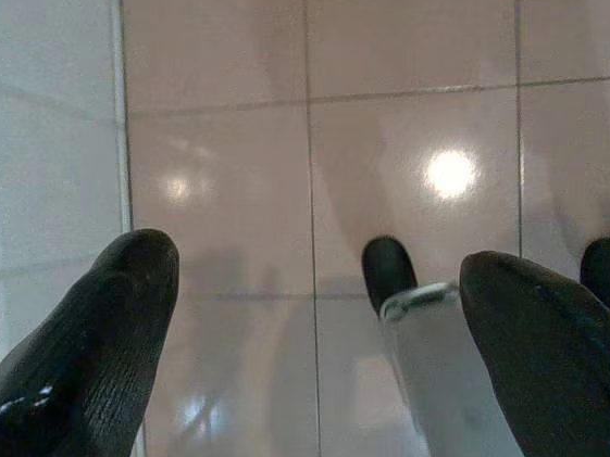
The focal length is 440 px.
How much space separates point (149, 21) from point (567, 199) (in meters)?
0.644

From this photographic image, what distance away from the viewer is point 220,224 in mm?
662

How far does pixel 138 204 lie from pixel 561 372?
2.231 feet

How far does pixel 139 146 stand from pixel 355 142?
32.6 centimetres

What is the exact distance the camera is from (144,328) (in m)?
0.077

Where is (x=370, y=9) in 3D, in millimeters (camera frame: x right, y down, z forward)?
(90, -304, 613)

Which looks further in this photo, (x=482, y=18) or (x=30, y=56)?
(x=482, y=18)

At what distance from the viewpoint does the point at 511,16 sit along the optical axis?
0.591 meters

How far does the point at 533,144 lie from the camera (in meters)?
0.597

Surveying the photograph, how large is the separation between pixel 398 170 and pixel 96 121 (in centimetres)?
42.2

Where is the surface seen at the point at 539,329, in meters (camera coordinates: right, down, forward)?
(0.039, 0.017, 0.074)

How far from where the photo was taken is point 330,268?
2.114ft

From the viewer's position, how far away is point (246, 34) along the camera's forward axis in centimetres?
63.8

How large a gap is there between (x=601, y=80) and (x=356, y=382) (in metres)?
0.526

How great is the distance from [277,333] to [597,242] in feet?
1.494

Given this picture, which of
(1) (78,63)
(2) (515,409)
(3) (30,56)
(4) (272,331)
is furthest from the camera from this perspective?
(4) (272,331)

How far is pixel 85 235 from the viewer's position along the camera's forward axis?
559 mm

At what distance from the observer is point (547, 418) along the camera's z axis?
0.237 feet

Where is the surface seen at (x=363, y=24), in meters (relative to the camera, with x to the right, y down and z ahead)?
(0.081, -0.284, 0.616)

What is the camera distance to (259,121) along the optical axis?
64.3 centimetres

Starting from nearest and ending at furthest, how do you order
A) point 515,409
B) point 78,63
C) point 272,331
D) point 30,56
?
point 515,409
point 30,56
point 78,63
point 272,331

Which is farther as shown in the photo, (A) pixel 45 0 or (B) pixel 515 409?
(A) pixel 45 0
